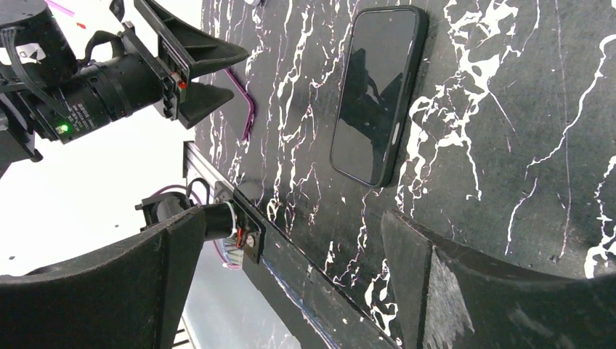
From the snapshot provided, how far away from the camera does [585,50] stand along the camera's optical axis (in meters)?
0.168

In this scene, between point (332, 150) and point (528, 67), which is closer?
point (528, 67)

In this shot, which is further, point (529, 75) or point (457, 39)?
point (457, 39)

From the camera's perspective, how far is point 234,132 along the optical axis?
54.5 centimetres

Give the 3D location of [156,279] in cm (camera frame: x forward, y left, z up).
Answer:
(10.0, 4.9, -3.3)

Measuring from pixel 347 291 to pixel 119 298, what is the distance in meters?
0.284

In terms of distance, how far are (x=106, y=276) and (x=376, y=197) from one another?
24.6cm

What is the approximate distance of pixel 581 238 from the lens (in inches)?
6.85

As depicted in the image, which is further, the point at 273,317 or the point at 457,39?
the point at 273,317

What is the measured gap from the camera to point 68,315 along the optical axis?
0.063 meters

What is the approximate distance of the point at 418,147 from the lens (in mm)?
254

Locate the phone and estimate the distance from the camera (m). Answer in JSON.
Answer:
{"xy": [378, 94], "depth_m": 0.271}

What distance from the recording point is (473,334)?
6.9cm

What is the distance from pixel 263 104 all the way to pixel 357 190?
218 mm

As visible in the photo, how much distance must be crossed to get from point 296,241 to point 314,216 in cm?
5.7

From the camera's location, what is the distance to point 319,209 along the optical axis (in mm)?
364

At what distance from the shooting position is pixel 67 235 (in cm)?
69.5

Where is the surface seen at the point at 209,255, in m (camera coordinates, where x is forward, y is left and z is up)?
(0.708, 0.223, -0.175)
